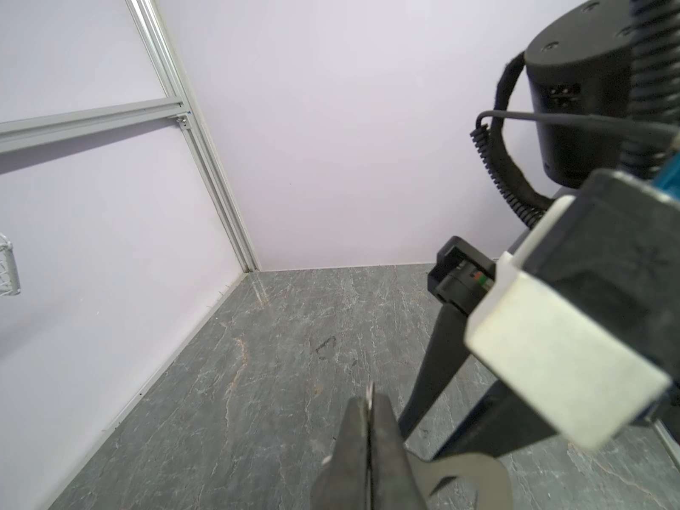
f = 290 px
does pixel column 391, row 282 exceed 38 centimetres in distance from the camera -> yes
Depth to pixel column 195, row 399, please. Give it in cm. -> 47.3 centimetres
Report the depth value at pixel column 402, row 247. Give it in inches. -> 27.0 inches
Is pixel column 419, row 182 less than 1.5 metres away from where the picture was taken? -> yes
